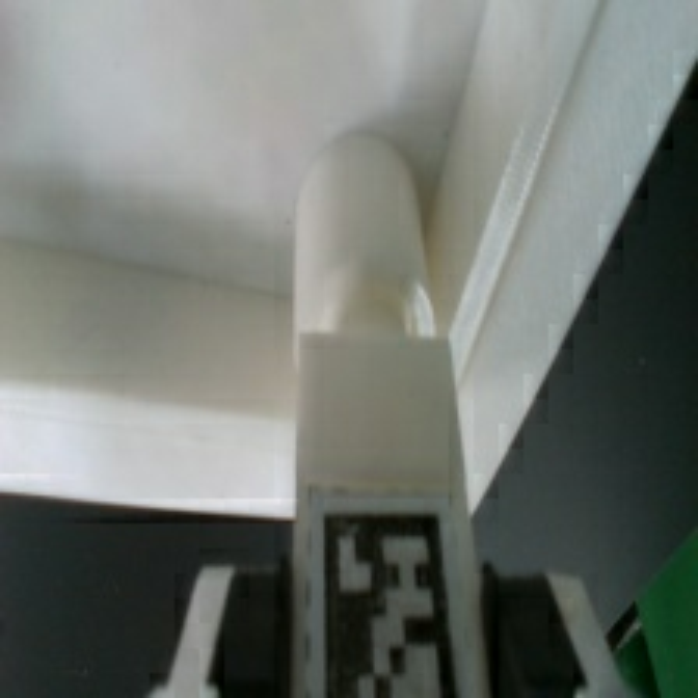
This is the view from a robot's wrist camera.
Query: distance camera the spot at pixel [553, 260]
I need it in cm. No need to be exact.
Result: Maybe 11 centimetres.
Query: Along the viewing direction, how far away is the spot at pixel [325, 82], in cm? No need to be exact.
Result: 11 centimetres or so.
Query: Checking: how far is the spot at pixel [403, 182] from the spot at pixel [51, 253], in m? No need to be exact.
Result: I get 0.09 metres.
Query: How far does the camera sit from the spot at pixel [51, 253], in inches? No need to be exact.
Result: Depth: 5 inches.
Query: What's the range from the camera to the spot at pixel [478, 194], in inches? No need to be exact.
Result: 4 inches or so.
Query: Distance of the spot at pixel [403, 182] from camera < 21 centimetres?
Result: Yes.
